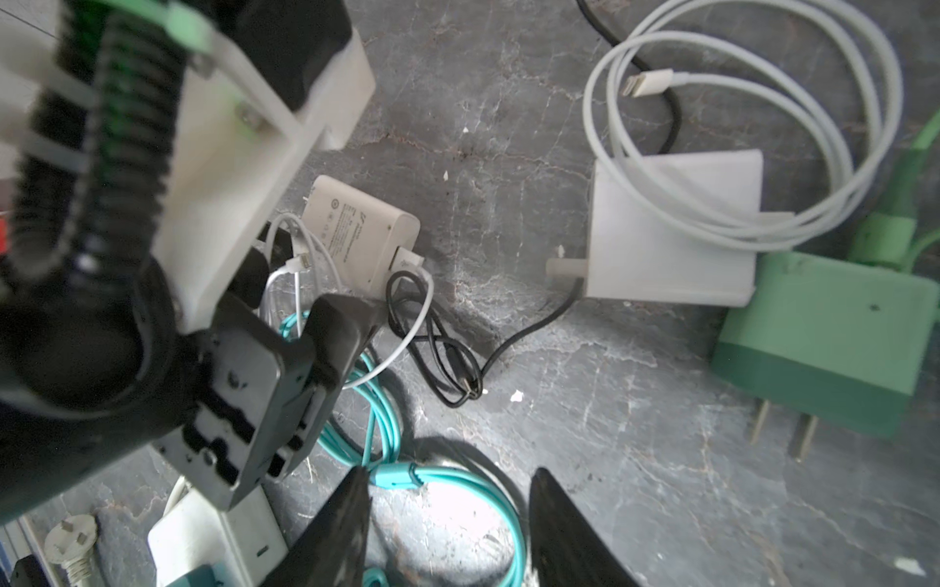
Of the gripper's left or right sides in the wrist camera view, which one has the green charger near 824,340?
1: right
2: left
1

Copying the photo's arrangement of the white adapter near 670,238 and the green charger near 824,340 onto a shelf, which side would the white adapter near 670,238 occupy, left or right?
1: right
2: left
2

